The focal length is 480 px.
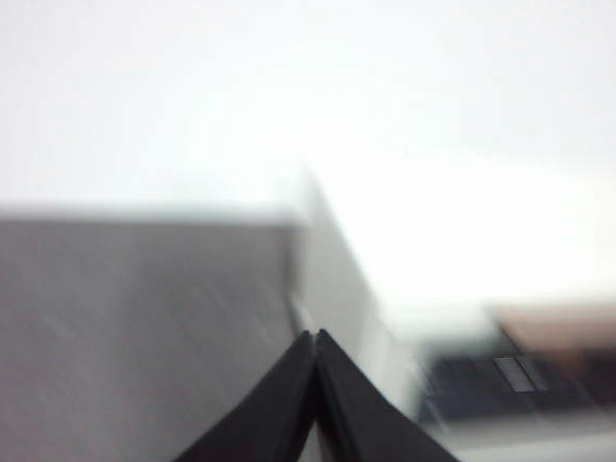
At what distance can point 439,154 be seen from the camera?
689mm

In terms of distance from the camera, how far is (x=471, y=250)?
35.7cm

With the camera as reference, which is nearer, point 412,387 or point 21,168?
point 412,387

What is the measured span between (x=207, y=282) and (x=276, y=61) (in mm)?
293

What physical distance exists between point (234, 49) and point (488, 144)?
14.85 inches

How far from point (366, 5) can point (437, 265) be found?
1.279 feet

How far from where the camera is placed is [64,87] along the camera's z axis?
24.12 inches

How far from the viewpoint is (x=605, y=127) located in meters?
0.690

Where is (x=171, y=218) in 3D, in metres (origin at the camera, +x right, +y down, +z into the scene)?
(-0.199, -0.018, 0.698)

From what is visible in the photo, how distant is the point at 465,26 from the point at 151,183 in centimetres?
47.5

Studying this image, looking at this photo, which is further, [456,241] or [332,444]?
[456,241]

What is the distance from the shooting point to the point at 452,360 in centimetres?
36.3

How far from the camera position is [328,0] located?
579 millimetres

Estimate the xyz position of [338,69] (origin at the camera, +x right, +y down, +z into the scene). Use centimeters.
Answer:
(4.0, -21.0, 62.3)

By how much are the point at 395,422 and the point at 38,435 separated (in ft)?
1.360

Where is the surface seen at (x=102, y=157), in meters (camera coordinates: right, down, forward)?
(-0.284, -0.102, 0.668)

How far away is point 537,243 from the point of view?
371 mm

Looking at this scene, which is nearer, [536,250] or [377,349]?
[377,349]

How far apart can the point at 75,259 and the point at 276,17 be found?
382 mm

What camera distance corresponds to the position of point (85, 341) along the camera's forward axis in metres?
0.479

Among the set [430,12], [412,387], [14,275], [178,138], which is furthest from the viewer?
[178,138]

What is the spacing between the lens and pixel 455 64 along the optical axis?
0.630 meters

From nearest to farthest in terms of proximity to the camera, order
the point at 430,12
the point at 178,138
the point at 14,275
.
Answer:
the point at 14,275 < the point at 430,12 < the point at 178,138
